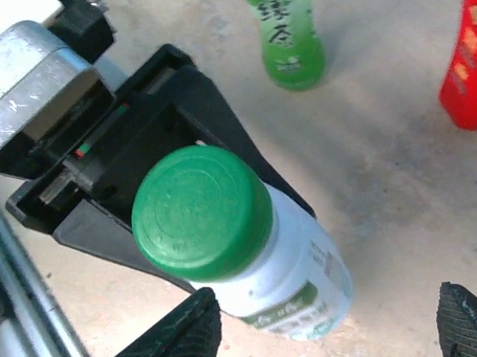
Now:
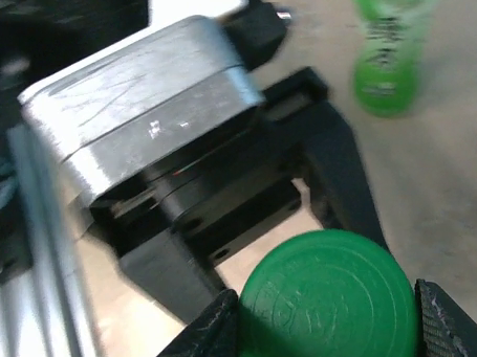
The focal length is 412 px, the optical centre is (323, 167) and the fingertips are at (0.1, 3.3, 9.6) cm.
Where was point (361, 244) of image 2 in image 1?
[203, 150]
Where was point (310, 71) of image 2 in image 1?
[170, 46]
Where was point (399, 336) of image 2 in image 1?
[239, 193]
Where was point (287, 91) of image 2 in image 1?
[154, 68]
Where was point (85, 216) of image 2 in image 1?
[14, 213]
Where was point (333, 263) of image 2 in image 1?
[186, 168]
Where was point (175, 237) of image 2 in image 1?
[93, 201]
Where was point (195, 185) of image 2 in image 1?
[97, 161]
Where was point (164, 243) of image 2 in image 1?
[85, 208]
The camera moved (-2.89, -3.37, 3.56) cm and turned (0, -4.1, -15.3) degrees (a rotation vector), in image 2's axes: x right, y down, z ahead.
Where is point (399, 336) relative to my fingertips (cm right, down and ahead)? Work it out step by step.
Same point in image 1: (239, 193)
Lens distortion: small
With the camera's turn undone = (239, 193) rotated by (0, 4.1, 15.3) degrees = (265, 174)
Shift in y = 174 - 336 = -162 px
Pixels from centre = 174 - 167 = 7 px
Depth = (focal length * move down - pixels from centre * move ahead) / shift = (412 * (-3.37) - 7 * 3.56) / (-162) = (-1388.44 - 24.92) / (-162) = -1413.36 / (-162) = 8.7 cm
Right of the camera = (x - centre x) * depth / focal length = (399 - 323) * 8.7 / 412 = 1.6 cm
Down from the camera = (y - centre y) * depth / focal length = (336 - 167) * 8.7 / 412 = 3.6 cm
From the fingertips = (right, down, depth) - fingertips = (1.6, 3.6, 8.7) - (0.1, 3.3, 9.6) = (1.5, 0.3, -0.9) cm
Between the fingers? yes
